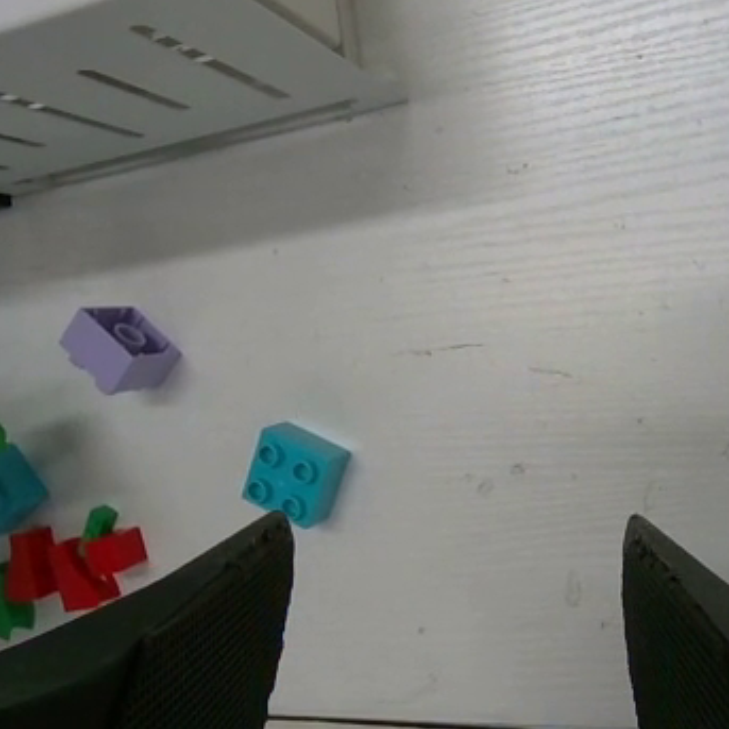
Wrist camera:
1. The light blue brick at (298, 468) needs to end up where the purple lego at (113, 343) is; how far left/right, up/down and forward/back should it go by the camera's axes? (in centimeters) Count right and up and forward as positive. Return JSON.
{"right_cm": -7.4, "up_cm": 5.0, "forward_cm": 0.0}
2. With the gripper fingers opening to 2 centimeters, is the purple lego at (113, 343) too wide to fit between them? Return JSON.
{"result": true}
